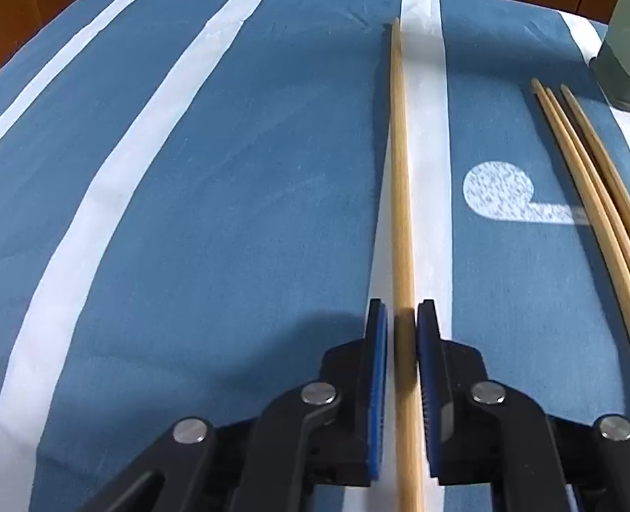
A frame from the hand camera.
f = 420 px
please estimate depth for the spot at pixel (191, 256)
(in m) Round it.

0.15 meters

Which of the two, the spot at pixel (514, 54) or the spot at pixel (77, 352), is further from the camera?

The spot at pixel (514, 54)

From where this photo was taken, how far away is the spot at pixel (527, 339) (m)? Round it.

0.13 meters

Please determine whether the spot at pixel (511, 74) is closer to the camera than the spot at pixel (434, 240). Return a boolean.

False

